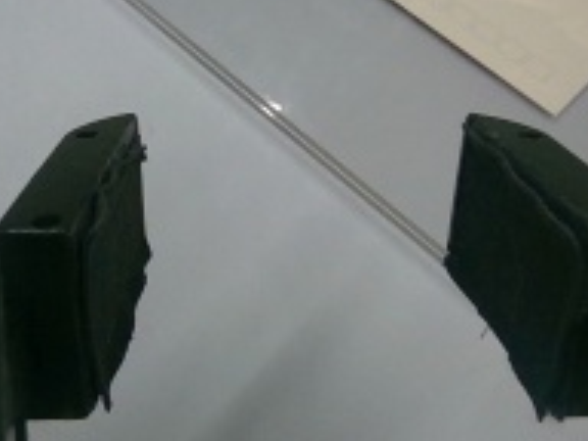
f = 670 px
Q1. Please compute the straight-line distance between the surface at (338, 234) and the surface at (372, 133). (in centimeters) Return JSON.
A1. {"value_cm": 4}

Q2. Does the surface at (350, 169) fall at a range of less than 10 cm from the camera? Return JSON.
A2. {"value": false}

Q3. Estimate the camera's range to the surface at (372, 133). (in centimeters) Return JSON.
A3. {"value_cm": 19}

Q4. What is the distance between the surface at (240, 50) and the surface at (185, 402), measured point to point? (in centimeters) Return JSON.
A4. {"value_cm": 11}

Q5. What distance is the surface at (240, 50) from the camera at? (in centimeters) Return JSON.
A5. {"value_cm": 20}

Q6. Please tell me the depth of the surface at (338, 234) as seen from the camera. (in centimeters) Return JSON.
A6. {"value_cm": 17}

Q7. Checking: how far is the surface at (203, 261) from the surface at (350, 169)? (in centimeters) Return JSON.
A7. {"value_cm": 5}

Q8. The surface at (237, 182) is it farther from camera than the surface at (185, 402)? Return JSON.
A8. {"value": true}

